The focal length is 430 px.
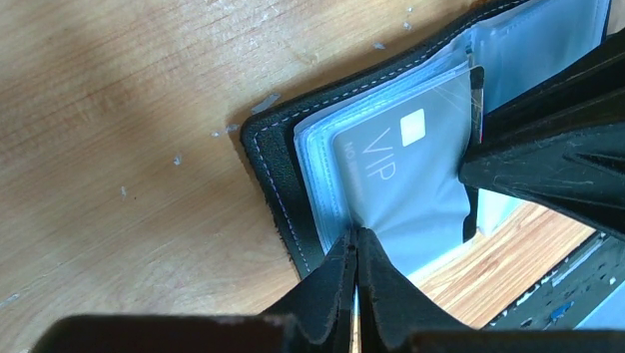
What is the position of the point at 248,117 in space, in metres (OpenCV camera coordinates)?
(-0.017, -0.016, 0.117)

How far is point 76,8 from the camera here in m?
0.089

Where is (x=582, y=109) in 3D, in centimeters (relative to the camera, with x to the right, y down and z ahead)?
(7.8, -2.0, 11.7)

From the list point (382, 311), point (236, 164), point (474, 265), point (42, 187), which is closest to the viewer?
point (382, 311)

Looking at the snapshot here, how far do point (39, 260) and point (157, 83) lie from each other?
5.1cm

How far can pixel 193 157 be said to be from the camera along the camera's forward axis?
0.378ft

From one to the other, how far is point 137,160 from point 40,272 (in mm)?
36

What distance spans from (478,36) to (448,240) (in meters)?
0.082

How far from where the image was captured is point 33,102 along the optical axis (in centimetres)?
9.3

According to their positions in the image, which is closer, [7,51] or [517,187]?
[7,51]

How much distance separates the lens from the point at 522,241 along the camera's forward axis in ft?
0.771

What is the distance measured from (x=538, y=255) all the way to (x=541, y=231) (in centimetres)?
2.2

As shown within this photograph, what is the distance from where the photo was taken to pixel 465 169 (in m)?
0.144

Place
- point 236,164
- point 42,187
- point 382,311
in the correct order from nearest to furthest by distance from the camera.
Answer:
point 382,311
point 42,187
point 236,164

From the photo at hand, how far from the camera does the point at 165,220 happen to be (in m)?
0.120

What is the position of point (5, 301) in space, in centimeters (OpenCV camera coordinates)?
(-7.3, 3.0, 11.0)

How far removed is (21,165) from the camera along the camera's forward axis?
0.321ft

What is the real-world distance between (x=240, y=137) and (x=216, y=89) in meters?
0.014

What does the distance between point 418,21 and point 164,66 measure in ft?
0.242

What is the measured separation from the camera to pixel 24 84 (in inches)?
3.59

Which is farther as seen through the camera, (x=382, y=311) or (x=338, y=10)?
(x=338, y=10)

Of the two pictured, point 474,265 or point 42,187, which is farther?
point 474,265

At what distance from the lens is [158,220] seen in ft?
0.391
